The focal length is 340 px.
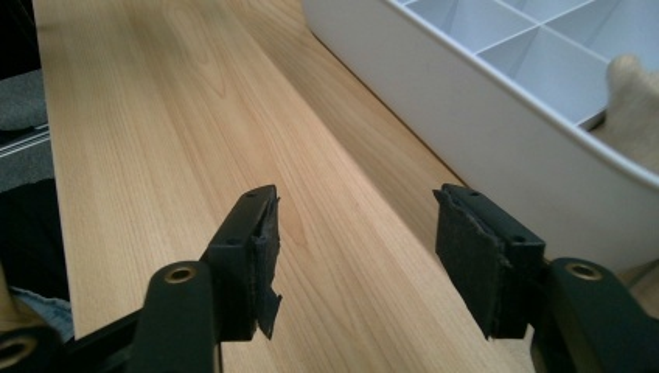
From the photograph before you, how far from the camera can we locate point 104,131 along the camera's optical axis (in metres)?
0.247

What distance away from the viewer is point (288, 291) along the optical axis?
17.4 centimetres

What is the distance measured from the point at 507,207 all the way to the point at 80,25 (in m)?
0.413

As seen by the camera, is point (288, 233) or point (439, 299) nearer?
point (439, 299)

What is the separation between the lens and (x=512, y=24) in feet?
0.669

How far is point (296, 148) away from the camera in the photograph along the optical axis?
0.741 feet

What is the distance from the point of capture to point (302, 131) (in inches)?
9.23

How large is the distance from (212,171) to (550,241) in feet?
0.638

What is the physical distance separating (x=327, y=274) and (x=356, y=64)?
15.3cm

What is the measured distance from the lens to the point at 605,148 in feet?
0.366

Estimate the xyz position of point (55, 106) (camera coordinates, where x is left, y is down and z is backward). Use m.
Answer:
(0.218, -0.064, -0.267)

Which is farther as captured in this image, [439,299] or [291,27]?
[291,27]

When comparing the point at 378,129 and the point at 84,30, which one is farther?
the point at 84,30

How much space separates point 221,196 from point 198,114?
0.262ft

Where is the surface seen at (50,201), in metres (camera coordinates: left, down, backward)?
(0.249, 0.013, -0.300)

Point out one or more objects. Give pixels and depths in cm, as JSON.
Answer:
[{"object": "long side wall", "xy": [467, 117], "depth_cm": 16.4}]

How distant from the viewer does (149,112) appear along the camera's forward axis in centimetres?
25.5

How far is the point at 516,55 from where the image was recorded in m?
0.199
